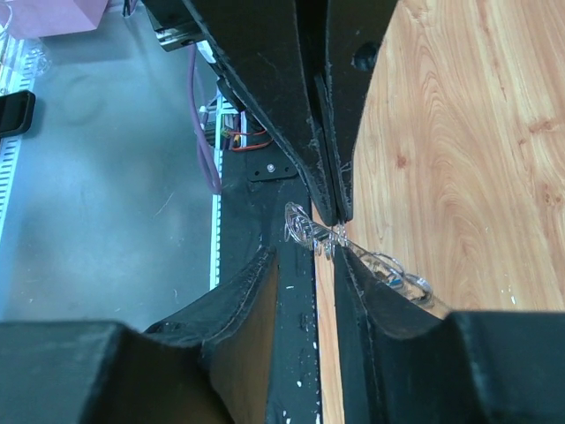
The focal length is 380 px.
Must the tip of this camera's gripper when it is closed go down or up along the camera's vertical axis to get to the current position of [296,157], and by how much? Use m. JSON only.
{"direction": "up", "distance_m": 0.035}

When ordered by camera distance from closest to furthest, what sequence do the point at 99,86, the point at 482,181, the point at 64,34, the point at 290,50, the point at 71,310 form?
1. the point at 290,50
2. the point at 482,181
3. the point at 71,310
4. the point at 99,86
5. the point at 64,34

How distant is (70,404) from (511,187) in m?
0.48

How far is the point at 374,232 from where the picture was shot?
44.3cm

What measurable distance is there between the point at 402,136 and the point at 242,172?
0.21 meters

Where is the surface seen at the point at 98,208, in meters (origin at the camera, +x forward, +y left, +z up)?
(0.555, 0.261, 0.006)

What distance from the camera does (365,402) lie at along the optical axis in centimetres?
7.3

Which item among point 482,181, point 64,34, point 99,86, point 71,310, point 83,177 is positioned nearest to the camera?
point 482,181

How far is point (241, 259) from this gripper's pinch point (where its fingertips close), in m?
0.33

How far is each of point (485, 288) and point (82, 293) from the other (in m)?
0.50

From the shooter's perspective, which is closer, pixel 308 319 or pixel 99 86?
pixel 308 319

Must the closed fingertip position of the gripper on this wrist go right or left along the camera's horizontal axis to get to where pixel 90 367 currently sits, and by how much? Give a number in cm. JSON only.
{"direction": "left", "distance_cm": 2.0}

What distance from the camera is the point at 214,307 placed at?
88mm

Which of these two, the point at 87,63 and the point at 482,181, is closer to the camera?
the point at 482,181

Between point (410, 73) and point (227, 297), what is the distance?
484 millimetres

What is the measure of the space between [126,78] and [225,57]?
60.7cm

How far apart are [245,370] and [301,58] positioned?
0.244 feet

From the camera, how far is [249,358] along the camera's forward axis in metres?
0.09

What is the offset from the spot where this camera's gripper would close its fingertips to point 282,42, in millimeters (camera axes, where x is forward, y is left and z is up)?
(-63, 4, 56)

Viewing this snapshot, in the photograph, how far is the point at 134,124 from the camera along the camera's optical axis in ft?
1.91

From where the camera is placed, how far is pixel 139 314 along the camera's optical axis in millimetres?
489

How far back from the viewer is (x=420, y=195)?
44.1 cm

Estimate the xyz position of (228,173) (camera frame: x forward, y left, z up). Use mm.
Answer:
(513, 71, 51)

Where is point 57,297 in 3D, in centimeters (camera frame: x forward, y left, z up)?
(52.8, 30.2, -11.5)

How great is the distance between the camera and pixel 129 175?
1.830 ft

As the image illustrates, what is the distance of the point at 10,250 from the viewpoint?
57.3 centimetres

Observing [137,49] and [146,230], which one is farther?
[137,49]
